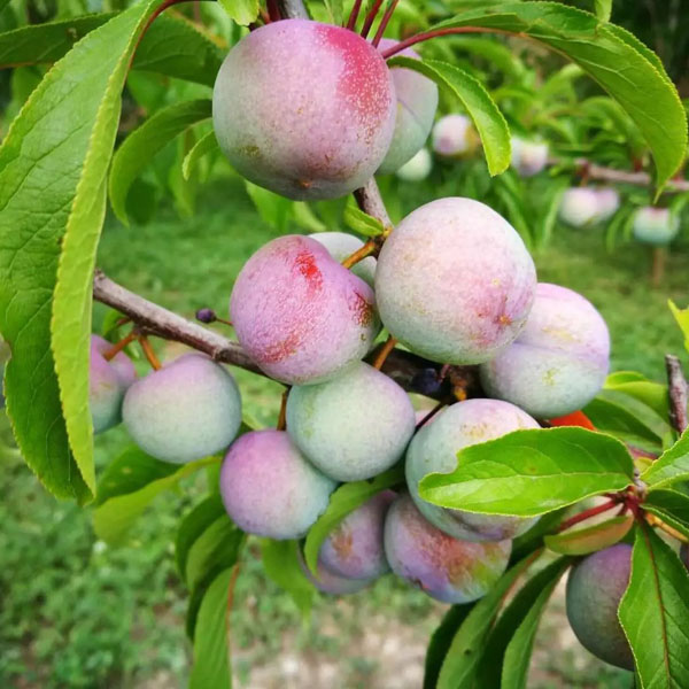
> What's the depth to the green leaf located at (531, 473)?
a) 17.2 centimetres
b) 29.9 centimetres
b
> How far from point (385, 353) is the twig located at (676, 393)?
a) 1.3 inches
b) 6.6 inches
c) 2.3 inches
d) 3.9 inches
d
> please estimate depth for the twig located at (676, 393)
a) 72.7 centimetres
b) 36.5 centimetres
b
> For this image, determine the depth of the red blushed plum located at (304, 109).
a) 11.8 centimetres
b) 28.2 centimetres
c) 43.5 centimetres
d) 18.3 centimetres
b
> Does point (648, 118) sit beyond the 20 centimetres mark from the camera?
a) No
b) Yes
b
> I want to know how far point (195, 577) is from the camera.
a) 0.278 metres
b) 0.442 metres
b
